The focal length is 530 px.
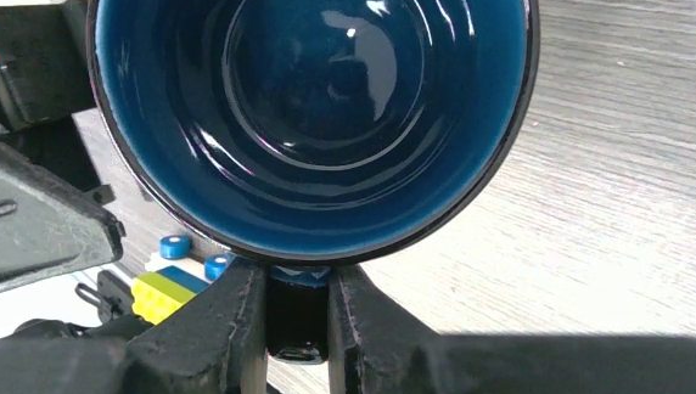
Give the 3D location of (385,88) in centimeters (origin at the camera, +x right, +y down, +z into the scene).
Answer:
(0.9, -2.8, 13.9)

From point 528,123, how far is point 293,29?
169 mm

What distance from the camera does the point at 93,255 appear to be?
0.14 m

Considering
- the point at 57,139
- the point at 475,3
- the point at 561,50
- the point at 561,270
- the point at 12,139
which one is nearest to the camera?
the point at 475,3

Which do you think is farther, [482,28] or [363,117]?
[363,117]

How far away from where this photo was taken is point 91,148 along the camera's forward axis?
1.788ft

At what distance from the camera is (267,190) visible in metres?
0.13

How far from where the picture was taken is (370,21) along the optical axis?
0.14m

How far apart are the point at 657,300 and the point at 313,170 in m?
0.20

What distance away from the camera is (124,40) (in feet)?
0.36

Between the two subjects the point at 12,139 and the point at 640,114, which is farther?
the point at 640,114

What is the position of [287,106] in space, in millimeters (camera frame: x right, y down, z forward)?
(-16, -24, 140)

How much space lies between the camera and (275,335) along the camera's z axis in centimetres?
12.3

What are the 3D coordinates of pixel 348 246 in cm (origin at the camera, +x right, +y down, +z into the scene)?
(0.0, 1.0, 11.1)

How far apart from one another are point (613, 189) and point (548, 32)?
8.0cm

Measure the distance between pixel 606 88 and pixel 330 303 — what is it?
0.19 metres

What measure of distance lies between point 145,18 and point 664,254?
23.8 cm

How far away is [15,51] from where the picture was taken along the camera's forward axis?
0.21 metres

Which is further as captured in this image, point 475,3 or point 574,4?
point 574,4

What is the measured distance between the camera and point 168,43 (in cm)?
12.0

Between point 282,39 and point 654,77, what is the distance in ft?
0.58

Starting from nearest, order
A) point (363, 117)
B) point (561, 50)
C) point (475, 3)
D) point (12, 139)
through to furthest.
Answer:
1. point (475, 3)
2. point (363, 117)
3. point (12, 139)
4. point (561, 50)

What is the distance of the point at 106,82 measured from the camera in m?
0.10
